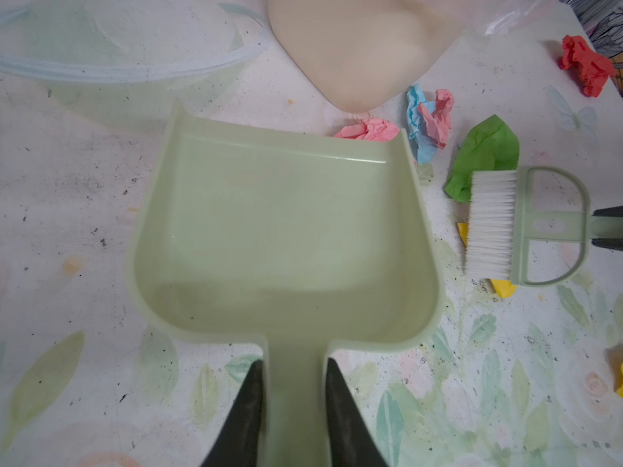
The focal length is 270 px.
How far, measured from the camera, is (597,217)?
9.34 inches

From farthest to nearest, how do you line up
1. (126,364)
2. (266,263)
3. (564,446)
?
(564,446)
(126,364)
(266,263)

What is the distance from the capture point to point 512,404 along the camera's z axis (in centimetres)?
27.0

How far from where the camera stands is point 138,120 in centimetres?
22.8

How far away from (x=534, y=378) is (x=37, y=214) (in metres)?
0.46

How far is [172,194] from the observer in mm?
121

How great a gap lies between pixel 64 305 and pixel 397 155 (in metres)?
0.24

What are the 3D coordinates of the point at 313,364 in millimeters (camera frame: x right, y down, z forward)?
(0, 38, 85)

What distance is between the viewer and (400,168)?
0.15 m

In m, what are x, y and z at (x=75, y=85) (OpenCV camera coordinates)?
(-0.210, -0.123, 0.219)

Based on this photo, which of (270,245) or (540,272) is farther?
(540,272)

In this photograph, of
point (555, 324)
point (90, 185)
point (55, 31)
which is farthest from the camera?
point (555, 324)

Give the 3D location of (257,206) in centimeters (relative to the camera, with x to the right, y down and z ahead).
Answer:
(-2.8, -1.3, 13.1)

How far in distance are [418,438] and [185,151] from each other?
10.61 inches

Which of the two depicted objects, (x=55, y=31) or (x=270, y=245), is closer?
(x=270, y=245)

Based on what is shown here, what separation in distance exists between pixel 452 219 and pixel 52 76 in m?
0.41

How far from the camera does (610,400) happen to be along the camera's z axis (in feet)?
1.01

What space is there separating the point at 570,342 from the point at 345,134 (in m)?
0.33

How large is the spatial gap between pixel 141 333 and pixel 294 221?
147mm

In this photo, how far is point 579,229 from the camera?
0.805 feet

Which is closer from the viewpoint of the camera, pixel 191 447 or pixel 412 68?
pixel 191 447

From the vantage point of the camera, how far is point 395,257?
0.435ft

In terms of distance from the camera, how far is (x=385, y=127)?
267 mm
